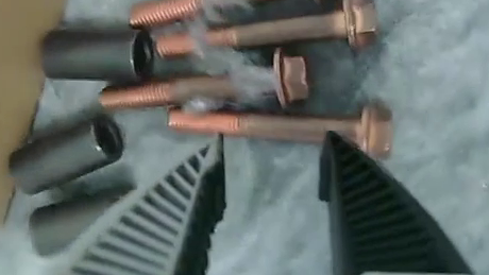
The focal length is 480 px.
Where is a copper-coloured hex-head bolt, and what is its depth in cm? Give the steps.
Location: (370, 132)
Edges: (175, 130), (392, 130)
Apparent size = 392 - 175 = 217 px
Real size ≈ 7.2 cm
Depth = focal length × real size / apparent size = 480 × 7.2 / 217 = 15.9 cm
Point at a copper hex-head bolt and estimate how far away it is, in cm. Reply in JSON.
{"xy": [353, 23], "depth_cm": 14.6}
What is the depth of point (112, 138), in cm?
16.8
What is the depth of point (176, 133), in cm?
16.8
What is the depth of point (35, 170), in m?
0.168
